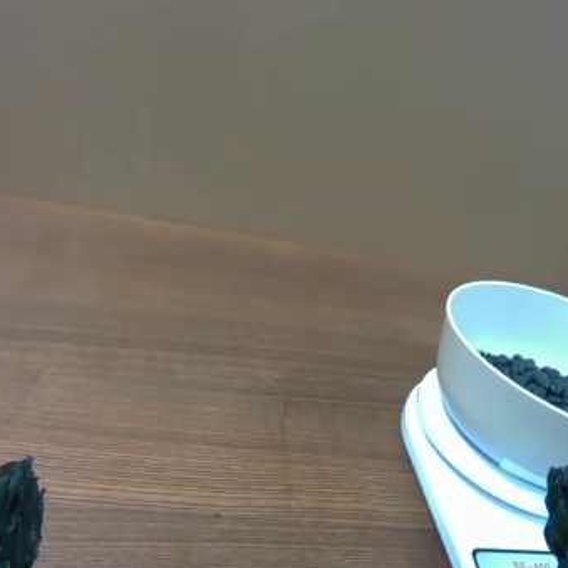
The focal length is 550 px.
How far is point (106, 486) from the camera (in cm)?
29.0
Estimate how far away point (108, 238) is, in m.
0.529
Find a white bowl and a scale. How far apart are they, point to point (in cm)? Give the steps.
White bowl: pixel (511, 319), depth ≈ 40.9 cm
Scale: pixel (490, 510), depth ≈ 30.8 cm
Gap in the image plane ≈ 11.7 cm
Depth gap = 40.9 − 30.8 = 10.1 cm
Distance = √(gap in the image plane² + depth gap²) = √(11.7² + 10.1²) = 15.5 cm
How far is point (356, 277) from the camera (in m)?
0.592
